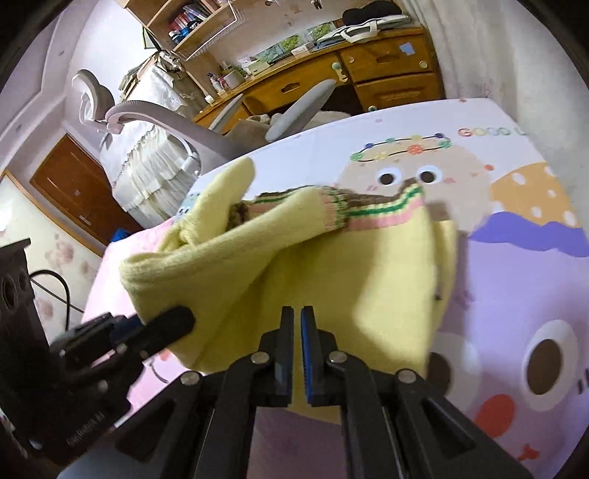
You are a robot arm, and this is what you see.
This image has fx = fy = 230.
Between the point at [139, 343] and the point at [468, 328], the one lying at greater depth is the point at [468, 328].
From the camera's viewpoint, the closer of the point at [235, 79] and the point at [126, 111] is the point at [126, 111].
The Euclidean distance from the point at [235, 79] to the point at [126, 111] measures 84.6cm.
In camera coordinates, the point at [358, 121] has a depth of 30.6cm.
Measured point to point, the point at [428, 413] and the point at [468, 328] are 10.3cm apart.
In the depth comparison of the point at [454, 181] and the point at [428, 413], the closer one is the point at [428, 413].
